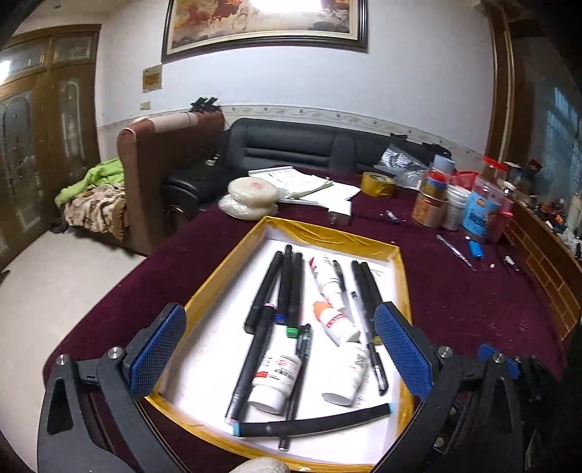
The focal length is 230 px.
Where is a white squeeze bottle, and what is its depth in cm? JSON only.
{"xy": [336, 324], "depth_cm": 21.5}
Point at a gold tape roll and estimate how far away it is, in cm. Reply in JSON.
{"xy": [377, 184], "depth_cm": 58.4}
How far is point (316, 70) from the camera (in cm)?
134.6
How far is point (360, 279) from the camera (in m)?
0.29
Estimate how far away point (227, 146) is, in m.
1.55
